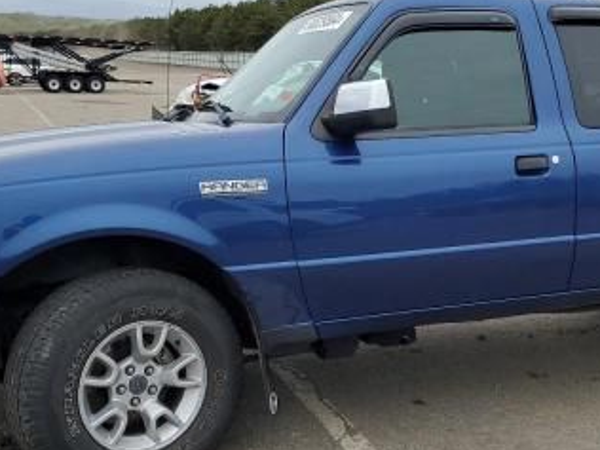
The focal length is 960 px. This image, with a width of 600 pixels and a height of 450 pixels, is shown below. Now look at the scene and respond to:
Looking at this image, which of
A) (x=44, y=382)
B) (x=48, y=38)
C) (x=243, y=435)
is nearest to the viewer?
(x=44, y=382)

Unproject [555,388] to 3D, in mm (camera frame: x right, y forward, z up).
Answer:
(1299, 4760, -832)

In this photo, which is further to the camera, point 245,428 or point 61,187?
point 245,428

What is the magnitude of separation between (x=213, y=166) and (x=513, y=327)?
2.89 m

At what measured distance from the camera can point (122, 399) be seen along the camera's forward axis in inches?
144

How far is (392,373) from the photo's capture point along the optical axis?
5.09 m

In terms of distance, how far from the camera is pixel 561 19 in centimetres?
431

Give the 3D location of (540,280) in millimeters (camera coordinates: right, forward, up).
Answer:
(1055, 4136, -241)

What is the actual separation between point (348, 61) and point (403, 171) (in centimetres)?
50

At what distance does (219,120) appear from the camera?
4.21 metres

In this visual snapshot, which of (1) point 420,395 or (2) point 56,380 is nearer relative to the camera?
(2) point 56,380

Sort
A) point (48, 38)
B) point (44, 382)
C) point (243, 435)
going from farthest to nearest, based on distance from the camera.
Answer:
point (48, 38) → point (243, 435) → point (44, 382)

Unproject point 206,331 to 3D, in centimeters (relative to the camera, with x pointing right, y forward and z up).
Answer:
(-35, 370, -41)

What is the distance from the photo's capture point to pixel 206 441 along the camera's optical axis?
3760 millimetres

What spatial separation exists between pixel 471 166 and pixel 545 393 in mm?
1419

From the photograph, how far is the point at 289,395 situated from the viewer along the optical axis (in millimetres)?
4774

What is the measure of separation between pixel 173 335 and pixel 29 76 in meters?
43.5

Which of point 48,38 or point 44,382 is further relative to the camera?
point 48,38

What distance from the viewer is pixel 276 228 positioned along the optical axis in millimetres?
3719

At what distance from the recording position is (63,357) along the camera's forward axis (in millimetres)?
3491

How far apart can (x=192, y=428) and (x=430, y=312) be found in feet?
3.55

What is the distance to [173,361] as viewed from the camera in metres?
3.75

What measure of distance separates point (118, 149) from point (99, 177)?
0.54 ft
